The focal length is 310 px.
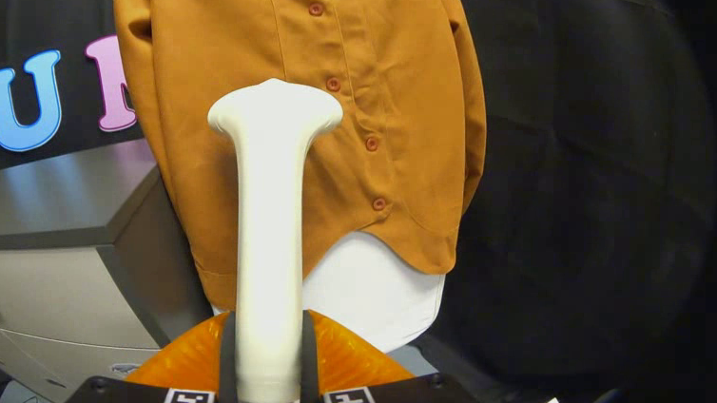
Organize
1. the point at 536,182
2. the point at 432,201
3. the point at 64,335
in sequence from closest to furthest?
the point at 64,335 < the point at 432,201 < the point at 536,182

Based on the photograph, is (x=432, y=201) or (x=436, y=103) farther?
(x=432, y=201)

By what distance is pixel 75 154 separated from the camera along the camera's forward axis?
1.095ft

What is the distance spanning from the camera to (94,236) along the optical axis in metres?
0.15

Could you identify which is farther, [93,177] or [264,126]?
[93,177]

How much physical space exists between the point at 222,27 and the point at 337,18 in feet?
0.41

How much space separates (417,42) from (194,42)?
0.831 feet

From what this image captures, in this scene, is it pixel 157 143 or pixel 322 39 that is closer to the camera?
pixel 157 143

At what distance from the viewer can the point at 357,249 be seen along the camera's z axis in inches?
15.58

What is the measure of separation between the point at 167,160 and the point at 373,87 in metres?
0.24

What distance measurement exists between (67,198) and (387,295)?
1.412 feet

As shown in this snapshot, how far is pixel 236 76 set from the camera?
27.1 cm

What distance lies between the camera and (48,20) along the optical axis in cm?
36.8

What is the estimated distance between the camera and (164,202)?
27.2cm

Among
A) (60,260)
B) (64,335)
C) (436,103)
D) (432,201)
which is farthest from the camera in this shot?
(432,201)

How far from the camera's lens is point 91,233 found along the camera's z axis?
14.7 cm

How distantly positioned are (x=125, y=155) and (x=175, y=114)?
0.412 ft

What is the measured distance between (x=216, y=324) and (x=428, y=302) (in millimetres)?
452

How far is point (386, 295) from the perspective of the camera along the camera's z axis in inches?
17.71

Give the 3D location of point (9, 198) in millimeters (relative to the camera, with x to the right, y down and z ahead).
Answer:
(-371, 6, 177)

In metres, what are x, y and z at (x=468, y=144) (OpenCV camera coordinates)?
(0.172, -0.093, 0.452)

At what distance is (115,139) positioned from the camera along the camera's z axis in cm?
63.3

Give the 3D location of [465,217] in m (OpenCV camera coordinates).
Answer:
(0.333, 0.058, 0.921)
